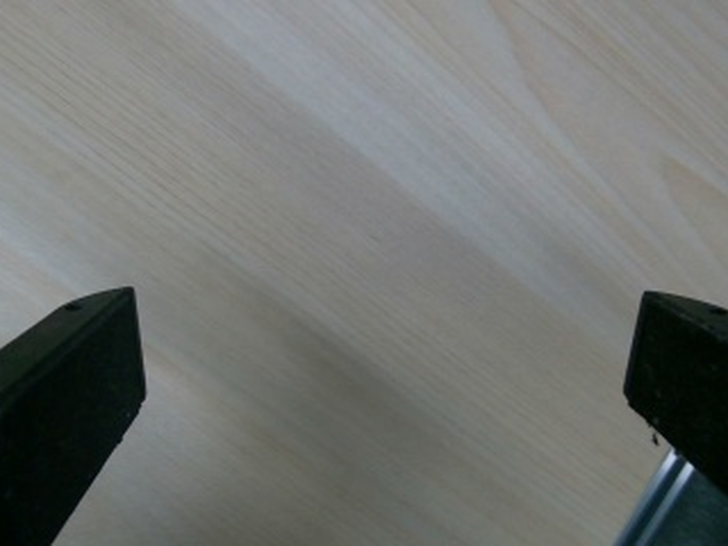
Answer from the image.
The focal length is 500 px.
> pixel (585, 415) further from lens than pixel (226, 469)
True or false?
True.
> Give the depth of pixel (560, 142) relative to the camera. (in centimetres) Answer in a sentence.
The distance from the camera to pixel (560, 142) is 16.4 centimeters.
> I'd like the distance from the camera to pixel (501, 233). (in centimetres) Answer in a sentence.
Pixel (501, 233) has a depth from the camera of 15.9 centimeters.
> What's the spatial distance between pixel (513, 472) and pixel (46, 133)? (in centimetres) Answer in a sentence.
distance from pixel (513, 472) to pixel (46, 133) is roughly 17.0 centimeters
